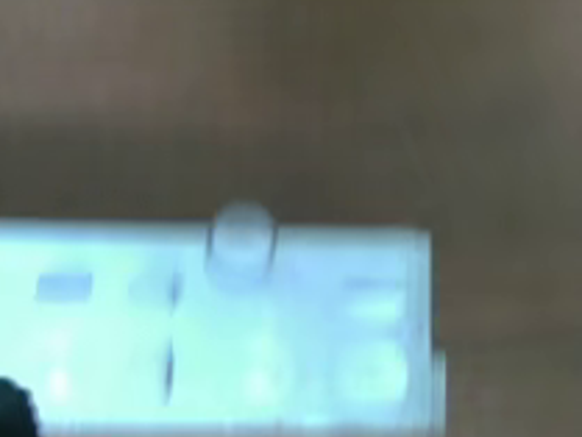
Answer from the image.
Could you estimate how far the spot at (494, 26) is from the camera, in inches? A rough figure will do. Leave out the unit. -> 14
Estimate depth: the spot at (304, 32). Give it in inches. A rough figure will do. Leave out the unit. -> 14
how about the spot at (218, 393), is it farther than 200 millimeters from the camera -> Yes
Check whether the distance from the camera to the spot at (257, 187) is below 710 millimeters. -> Yes
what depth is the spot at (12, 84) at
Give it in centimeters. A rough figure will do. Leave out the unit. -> 37
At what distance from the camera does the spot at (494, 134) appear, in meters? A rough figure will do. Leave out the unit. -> 0.35
